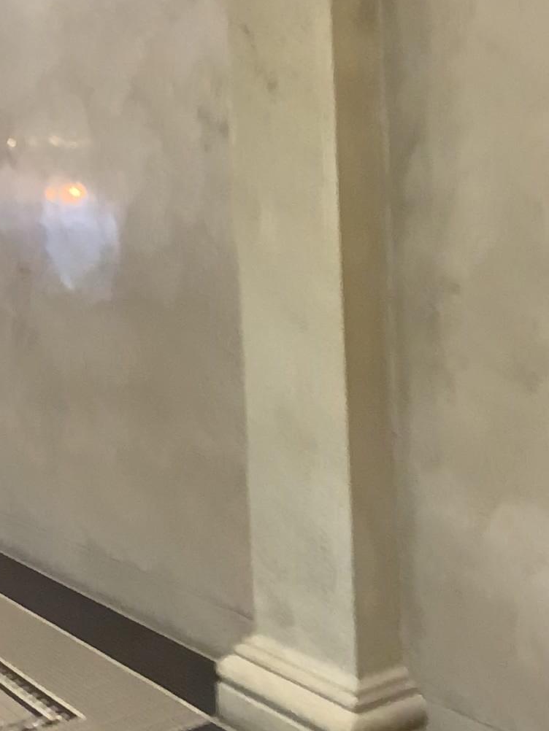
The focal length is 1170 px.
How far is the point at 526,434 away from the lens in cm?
291

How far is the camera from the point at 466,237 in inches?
119

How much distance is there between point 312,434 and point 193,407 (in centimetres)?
104

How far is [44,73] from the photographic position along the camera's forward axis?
5.07 metres

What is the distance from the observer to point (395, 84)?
320cm

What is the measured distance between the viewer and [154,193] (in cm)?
438

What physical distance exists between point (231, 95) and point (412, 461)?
1.24m

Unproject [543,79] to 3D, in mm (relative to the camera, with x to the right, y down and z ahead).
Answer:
(638, -683, 2731)

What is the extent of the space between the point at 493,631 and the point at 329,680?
56 cm

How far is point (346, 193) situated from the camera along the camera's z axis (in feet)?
10.4

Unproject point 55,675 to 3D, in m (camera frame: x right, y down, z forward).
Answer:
(-0.79, 1.12, 4.30)

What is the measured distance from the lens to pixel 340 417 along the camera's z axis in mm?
3243

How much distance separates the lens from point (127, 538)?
193 inches

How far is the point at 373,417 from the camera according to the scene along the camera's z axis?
3.32 metres

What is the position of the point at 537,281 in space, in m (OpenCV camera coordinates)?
(0.64, -0.21, 2.82)
